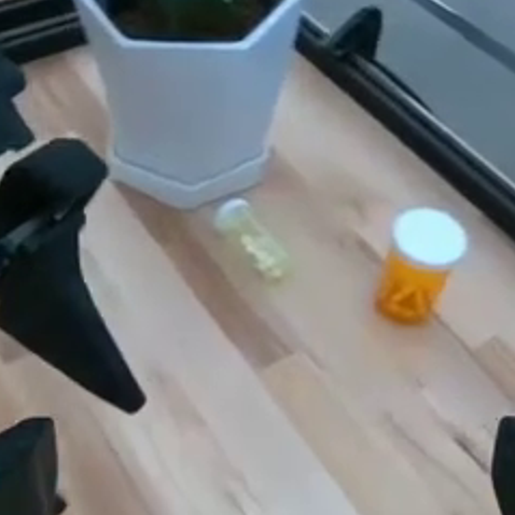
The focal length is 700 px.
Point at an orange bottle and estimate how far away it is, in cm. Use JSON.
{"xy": [427, 251], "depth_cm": 41.5}
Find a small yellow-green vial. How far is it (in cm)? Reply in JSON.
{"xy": [240, 229], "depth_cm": 50.6}
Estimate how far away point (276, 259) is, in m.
0.49
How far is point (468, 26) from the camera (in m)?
2.31
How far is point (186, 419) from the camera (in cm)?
41.8
